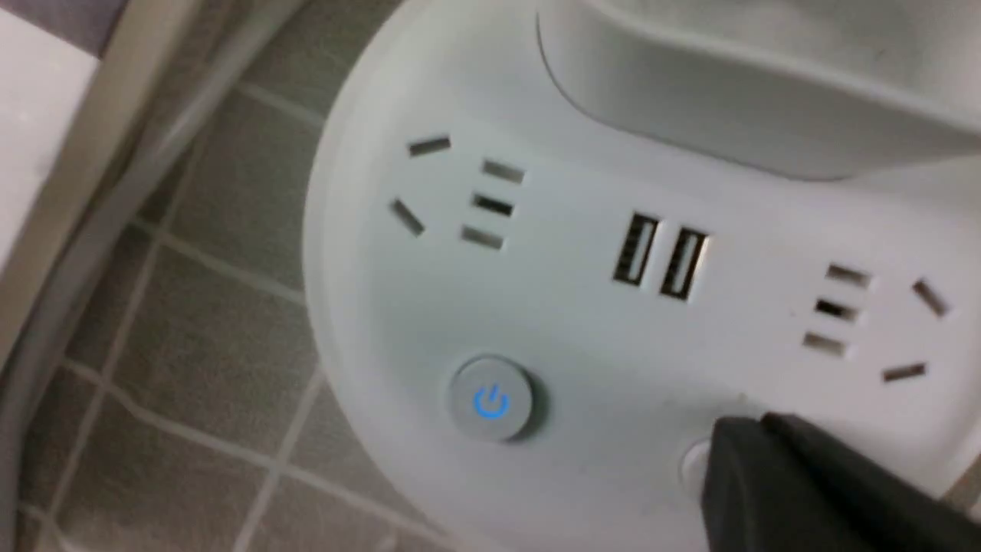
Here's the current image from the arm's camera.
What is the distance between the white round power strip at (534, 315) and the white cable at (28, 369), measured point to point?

110 millimeters.

